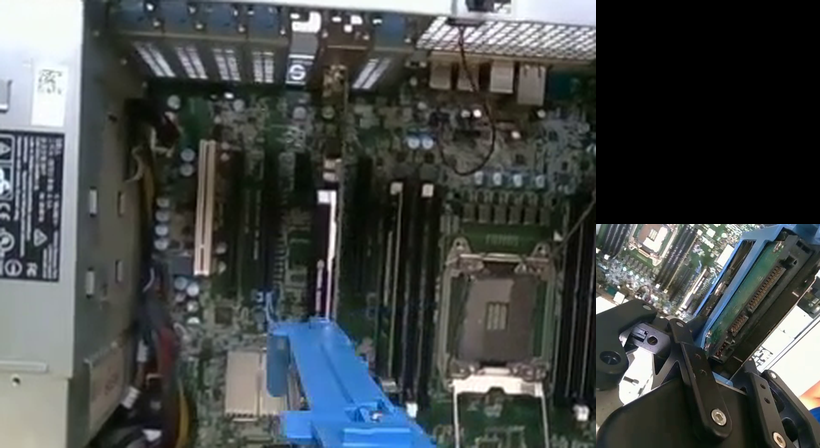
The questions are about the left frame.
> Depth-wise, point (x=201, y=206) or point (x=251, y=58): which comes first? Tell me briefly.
Looks like point (x=251, y=58).
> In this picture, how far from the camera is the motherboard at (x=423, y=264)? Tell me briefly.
Close to 446 mm.
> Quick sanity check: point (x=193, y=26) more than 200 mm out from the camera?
yes
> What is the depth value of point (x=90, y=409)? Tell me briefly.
Approximately 336 mm.
